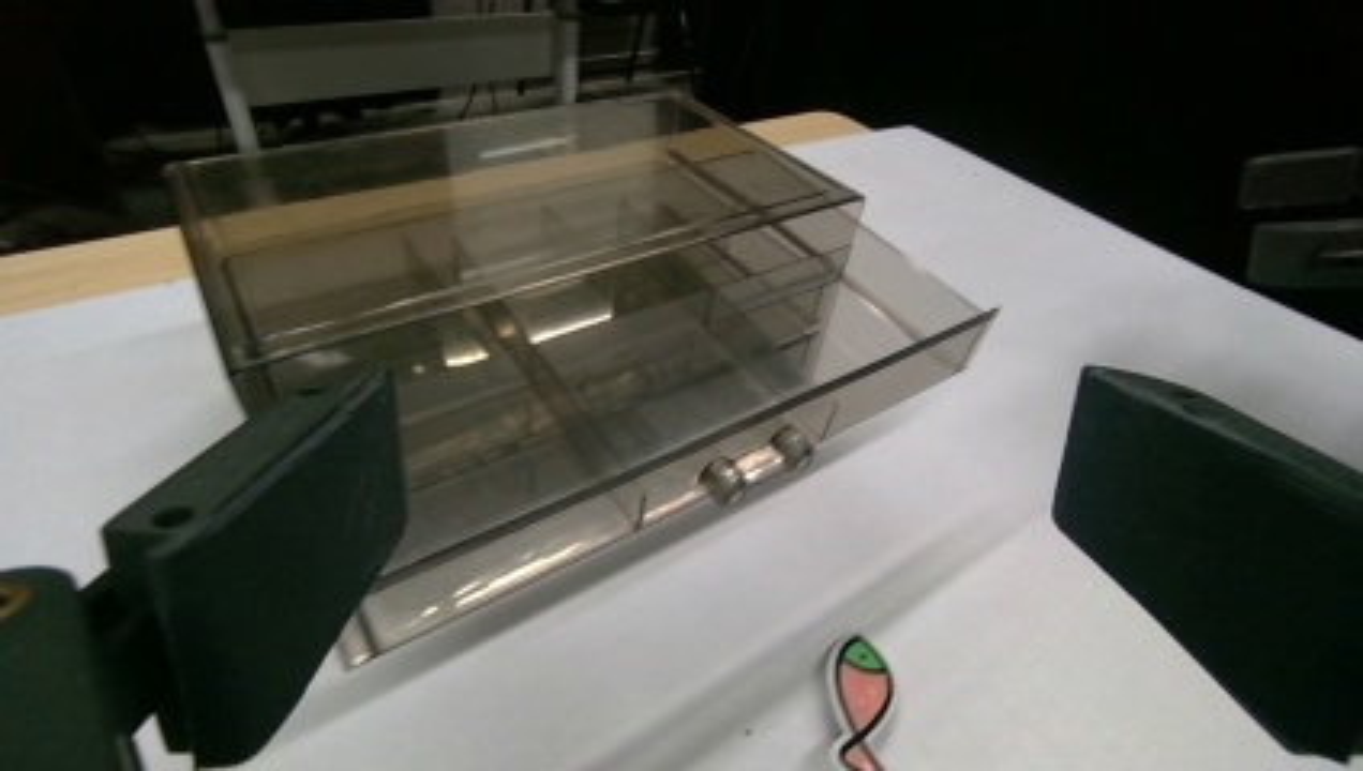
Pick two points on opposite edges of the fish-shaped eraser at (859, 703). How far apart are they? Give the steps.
True span: about 2.0 cm
Endpoints: (834, 703), (892, 703)
Apparent span = 892 - 834 = 58 px
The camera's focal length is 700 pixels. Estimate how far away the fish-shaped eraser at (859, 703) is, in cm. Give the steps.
Depth = focal length * true span / apparent span = 700 * 2.0 / 58 = 24.1 cm
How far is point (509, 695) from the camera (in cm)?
22.3
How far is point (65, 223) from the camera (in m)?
1.449
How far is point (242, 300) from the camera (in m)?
0.202
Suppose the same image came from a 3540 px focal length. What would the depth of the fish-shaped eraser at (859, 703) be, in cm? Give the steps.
Depth = focal length * true span / apparent span = 3540 * 2.0 / 58 = 122.1 cm
